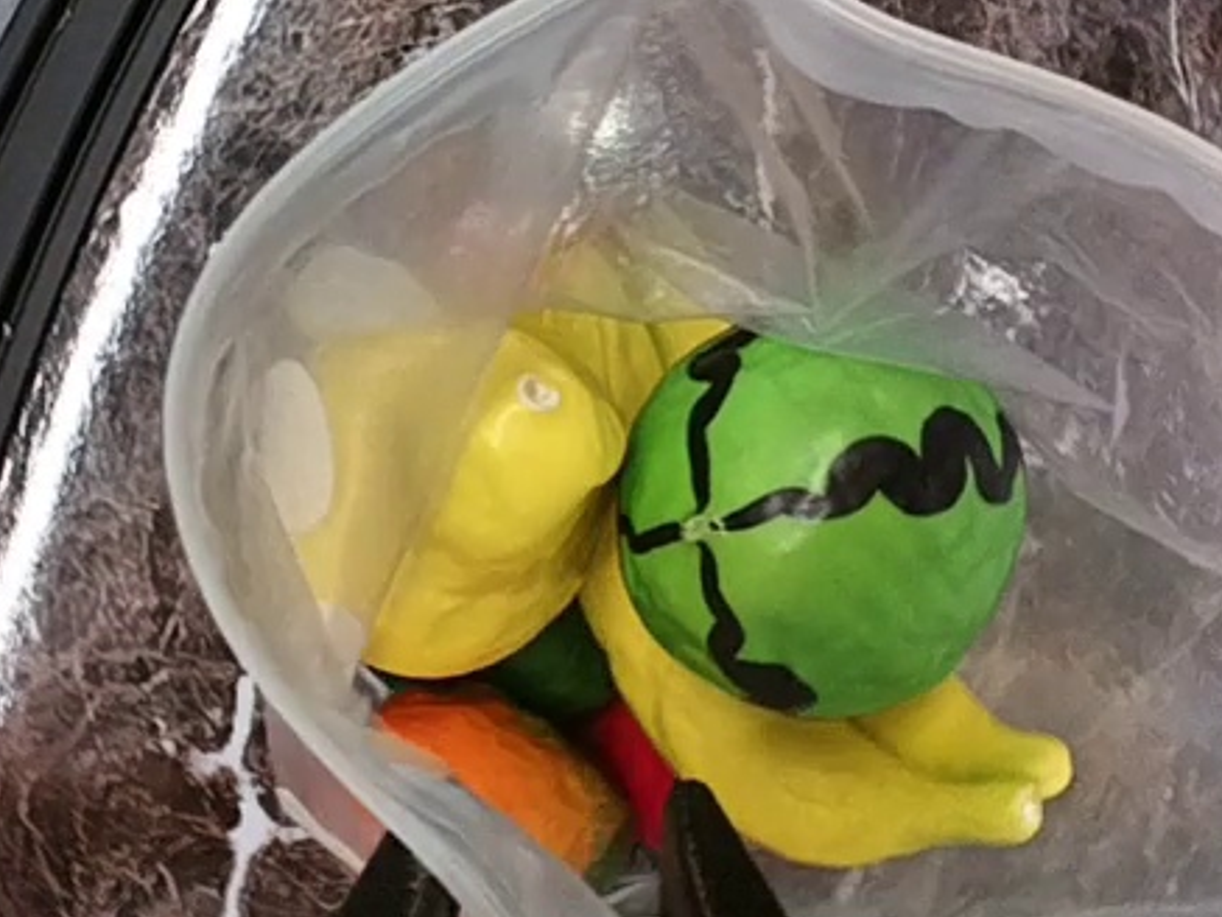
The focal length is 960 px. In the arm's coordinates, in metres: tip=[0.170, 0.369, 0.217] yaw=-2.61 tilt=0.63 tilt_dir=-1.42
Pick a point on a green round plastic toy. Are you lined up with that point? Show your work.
Green round plastic toy: pixel (843, 608)
Where the gripper would land, going straight down: (397, 590)
Gap right in the image ≈ 0.068 m
Gap up in the image ≈ 0.012 m
Image right, in the arm's axes = (cos(yaw), sin(yaw)) = (cos(-2.61), sin(-2.61)) = (-0.862, -0.507)
Image up, in the arm's axes = (-sin(yaw), cos(yaw)) = (0.507, -0.862)
Move = gap right · image right + gap up · image up = 0.068 · (-0.862, -0.507) + 0.012 · (0.507, -0.862) = (-0.053, -0.045) m
New position = tip + move = (0.170, 0.369) + (-0.053, -0.045) = (0.117, 0.324) m
Length of the move = √((-0.053)² + (-0.045)²) = 0.070 m
Lined up (within 0.02 m)? 0.070 ≥ 0.02, so no
